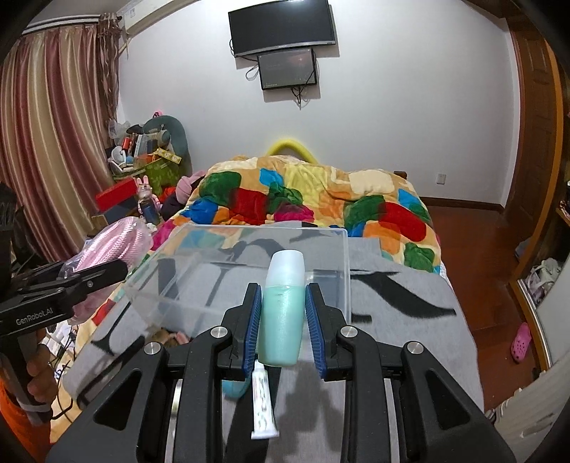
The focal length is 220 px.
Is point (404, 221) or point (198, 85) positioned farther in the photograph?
point (198, 85)

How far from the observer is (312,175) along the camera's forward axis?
0.824 meters

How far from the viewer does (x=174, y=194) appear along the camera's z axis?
3.397ft

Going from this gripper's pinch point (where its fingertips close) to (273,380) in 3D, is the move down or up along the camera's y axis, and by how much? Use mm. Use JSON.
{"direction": "down", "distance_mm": 108}

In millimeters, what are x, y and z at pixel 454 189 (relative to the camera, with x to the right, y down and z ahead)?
(1551, -419, 1472)

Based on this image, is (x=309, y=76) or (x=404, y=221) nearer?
(x=404, y=221)

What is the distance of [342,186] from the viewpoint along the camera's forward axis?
77.2 cm

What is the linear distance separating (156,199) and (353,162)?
1.407 meters

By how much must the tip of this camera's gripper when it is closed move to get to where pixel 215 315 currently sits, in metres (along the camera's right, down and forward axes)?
(-0.060, 0.036, 0.058)

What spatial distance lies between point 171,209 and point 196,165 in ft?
3.177

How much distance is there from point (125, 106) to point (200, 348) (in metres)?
2.482

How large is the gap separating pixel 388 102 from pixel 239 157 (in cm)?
116.8

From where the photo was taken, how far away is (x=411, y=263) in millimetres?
477

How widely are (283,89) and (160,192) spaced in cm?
112.7

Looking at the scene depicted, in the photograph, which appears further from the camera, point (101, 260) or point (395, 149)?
point (395, 149)

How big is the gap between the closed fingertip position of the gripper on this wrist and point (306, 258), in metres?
0.193

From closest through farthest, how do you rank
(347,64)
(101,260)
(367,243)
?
(101,260) < (367,243) < (347,64)

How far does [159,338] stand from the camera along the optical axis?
22.3 cm

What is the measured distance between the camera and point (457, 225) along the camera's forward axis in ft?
4.359

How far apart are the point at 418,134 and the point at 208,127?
1.682 m

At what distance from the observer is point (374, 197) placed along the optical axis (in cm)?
68.0

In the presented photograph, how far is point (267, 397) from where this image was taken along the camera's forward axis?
0.164m

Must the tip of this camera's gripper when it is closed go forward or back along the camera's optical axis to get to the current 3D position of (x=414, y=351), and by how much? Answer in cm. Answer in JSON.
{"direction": "back", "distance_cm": 7.0}

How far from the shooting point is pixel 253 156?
1.695 meters

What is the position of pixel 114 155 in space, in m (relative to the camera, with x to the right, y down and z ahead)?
(-1.494, -0.734, 1.470)

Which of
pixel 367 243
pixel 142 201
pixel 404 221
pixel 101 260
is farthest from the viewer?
pixel 142 201

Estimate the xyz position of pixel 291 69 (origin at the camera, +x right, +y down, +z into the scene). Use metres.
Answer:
(0.078, -1.139, 1.179)
